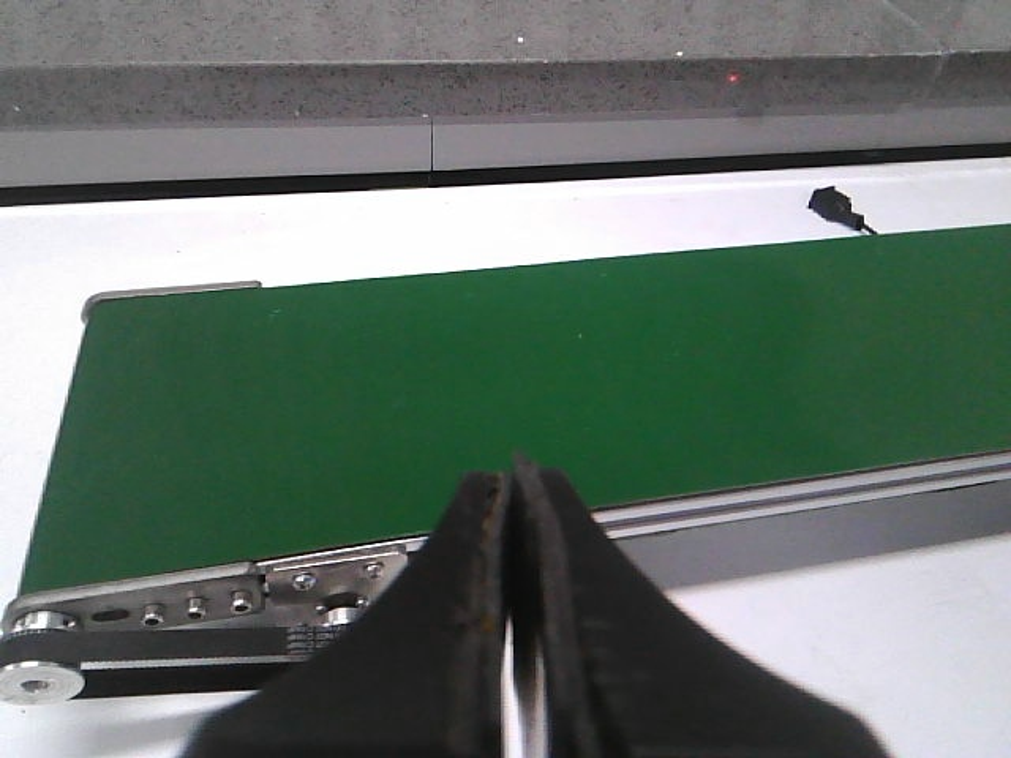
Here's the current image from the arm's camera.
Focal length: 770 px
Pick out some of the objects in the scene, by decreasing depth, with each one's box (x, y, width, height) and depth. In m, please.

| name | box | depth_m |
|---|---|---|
| black cable connector | [807, 186, 71, 49] | 0.570 |
| green conveyor belt | [22, 226, 989, 366] | 0.314 |

